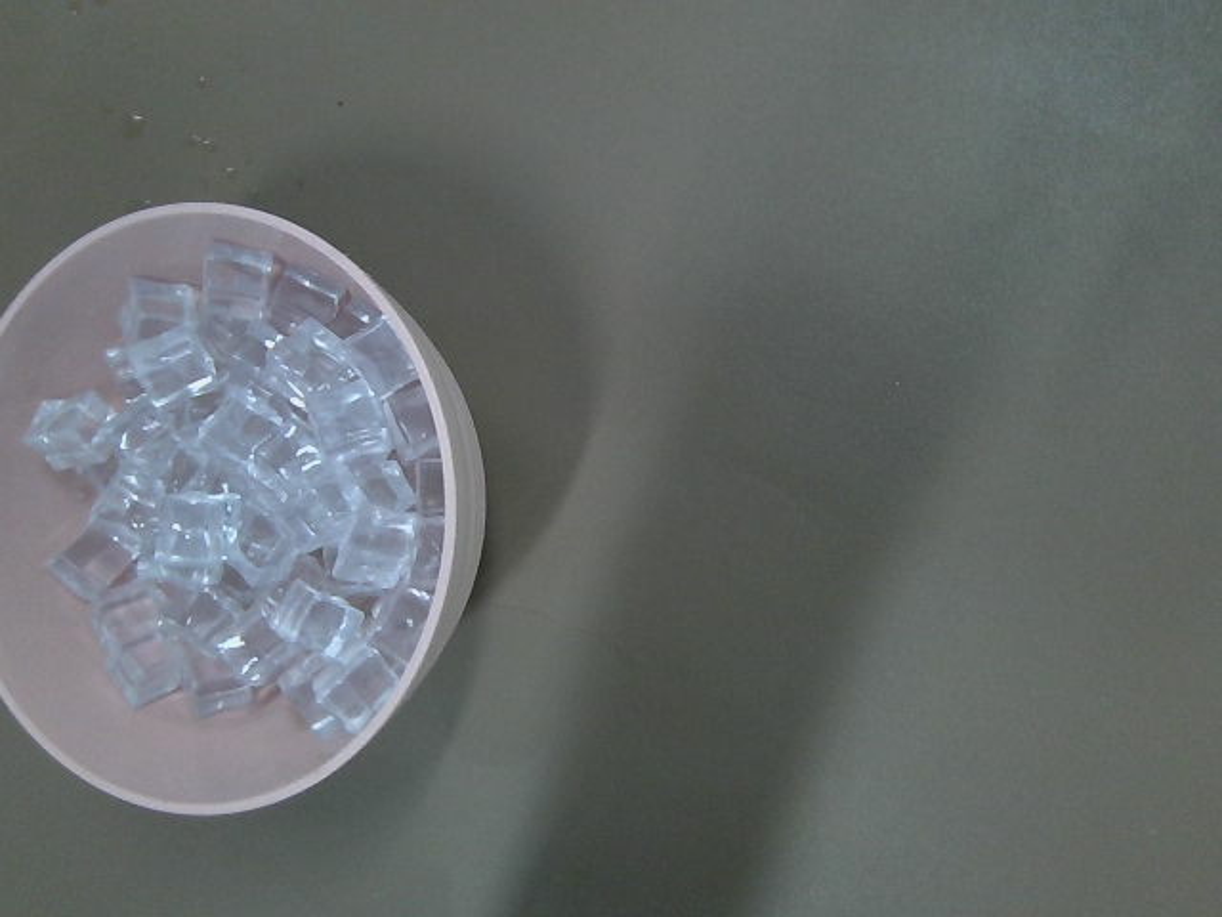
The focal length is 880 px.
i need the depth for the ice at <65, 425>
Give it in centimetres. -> around 33.0 centimetres
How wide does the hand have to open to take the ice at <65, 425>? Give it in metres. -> around 0.028 metres
